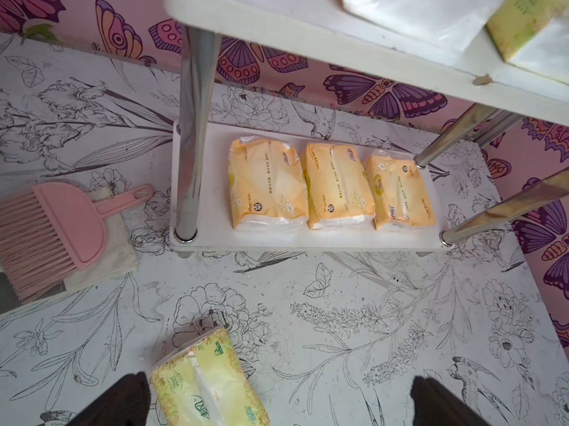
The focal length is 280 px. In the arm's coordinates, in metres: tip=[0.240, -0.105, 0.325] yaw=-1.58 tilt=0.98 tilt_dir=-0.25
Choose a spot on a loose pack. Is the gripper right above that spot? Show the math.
Loose pack: at (210, 399)
Spot straight below the gripper: (203, 386)
Offset right in the image ≈ 0.009 m
Offset up in the image ≈ -0.013 m
Image right, in the arm's axes = (cos(yaw), sin(yaw)) = (cos(-1.58), sin(-1.58)) = (-0.009, -1.000)
Image up, in the arm's axes = (-sin(yaw), cos(yaw)) = (1.000, -0.009)
Move = offset right * image right + offset up * image up = 0.009 * (-0.009, -1.000) + (-0.013) * (1.000, -0.009) = (-0.013, -0.009) m
New position = tip + move = (0.240, -0.105) + (-0.013, -0.009) = (0.227, -0.114) m
Length of the move = sqrt((-0.013)^2 + (-0.009)^2) = 0.016 m
Lined up (within 0.02 m)? 0.016 < 0.02, so yes
